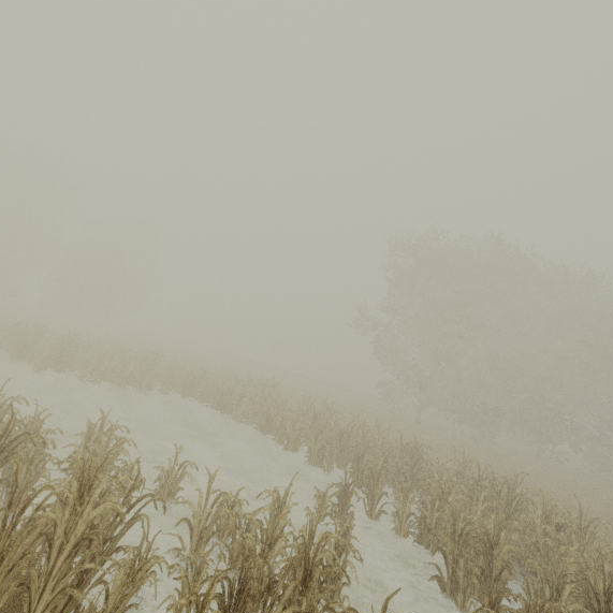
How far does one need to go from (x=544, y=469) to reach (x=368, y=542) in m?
22.5

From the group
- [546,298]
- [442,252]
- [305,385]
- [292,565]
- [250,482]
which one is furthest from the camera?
[305,385]

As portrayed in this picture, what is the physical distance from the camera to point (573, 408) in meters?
28.4

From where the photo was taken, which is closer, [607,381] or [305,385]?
[607,381]

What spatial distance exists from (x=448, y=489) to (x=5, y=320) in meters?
33.9

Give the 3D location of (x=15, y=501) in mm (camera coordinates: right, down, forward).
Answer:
(-5005, 3359, 5859)

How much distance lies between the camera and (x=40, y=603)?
3686mm

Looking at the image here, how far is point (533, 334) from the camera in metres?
31.4

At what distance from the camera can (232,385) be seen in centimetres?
2033

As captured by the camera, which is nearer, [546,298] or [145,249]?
[546,298]

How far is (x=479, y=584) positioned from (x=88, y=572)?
6.50m

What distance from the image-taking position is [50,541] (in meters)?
3.75

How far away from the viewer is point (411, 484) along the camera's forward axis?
37.9ft

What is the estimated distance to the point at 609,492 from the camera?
2174cm

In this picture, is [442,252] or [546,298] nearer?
[546,298]

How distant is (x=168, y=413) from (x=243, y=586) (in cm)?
1353

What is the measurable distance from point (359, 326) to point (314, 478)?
20.5 meters

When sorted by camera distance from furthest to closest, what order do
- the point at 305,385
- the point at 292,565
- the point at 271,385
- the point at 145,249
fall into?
1. the point at 145,249
2. the point at 305,385
3. the point at 271,385
4. the point at 292,565

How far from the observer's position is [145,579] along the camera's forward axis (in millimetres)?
3860

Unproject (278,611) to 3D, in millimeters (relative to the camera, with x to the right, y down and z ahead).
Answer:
(-352, 3787, 4312)

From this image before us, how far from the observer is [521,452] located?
29.0 metres
